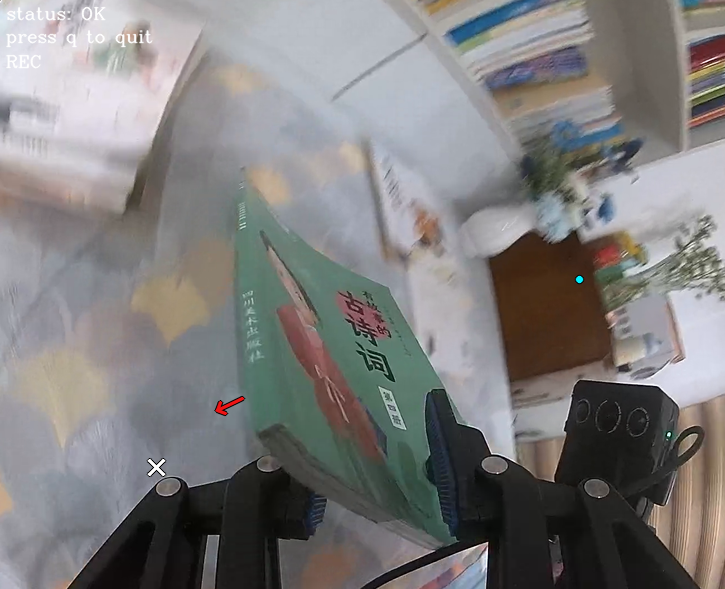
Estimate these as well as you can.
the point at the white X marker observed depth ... 6.1 inches
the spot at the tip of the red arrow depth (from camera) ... 7.9 inches
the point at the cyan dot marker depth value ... 24.2 inches
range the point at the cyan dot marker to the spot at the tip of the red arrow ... 27.3 inches
